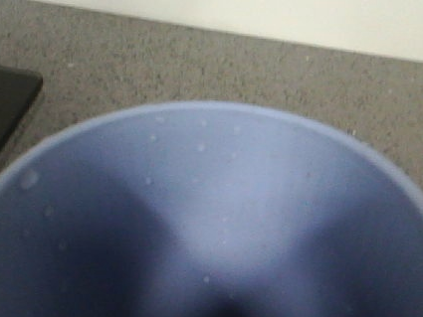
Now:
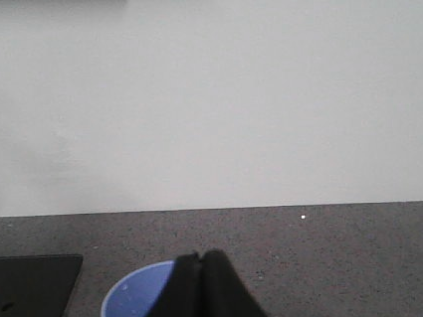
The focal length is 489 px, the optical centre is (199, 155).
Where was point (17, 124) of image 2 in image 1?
out of view
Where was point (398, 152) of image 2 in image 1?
out of view
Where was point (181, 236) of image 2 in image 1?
[211, 74]
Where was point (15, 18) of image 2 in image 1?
out of view
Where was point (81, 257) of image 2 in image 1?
[40, 79]
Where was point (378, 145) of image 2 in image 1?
out of view
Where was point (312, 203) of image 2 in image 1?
out of view
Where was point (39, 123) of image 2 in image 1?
out of view
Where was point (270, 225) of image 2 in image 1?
[356, 84]
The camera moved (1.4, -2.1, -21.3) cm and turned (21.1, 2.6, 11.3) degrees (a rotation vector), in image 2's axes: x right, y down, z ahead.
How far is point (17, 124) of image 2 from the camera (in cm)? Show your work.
In image 1: out of view, so can't triangulate
Depth ≈ 55.9 cm
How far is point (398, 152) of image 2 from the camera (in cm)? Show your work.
In image 1: out of view, so can't triangulate
Depth ≈ 58.4 cm
